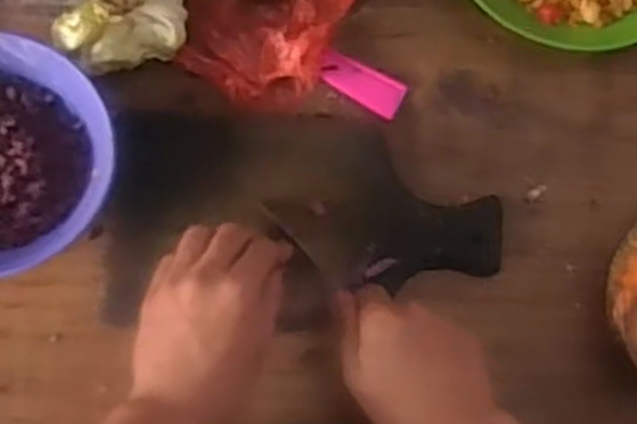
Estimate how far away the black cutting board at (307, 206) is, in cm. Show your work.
Opposite edges: (102, 221), (502, 231)
Actual span ≈ 27.1 cm
Apparent span = √((502 − 102)² + (231 − 221)²) = 400 px
Focal length ≈ 910 px
Depth = focal length × actual span / apparent span = 910 × 27.1 / 400 = 61.7 cm
